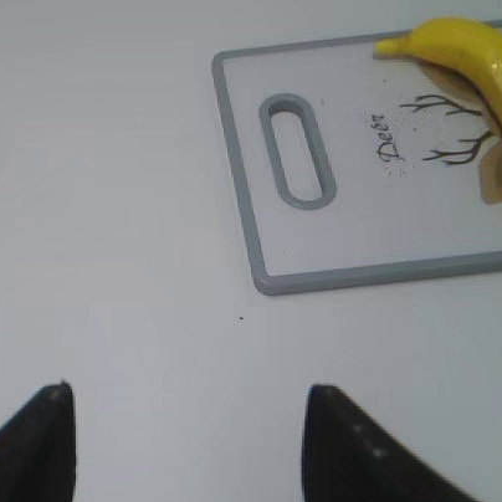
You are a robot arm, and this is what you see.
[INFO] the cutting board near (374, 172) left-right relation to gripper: right
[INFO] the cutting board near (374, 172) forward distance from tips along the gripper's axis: 32.6 cm
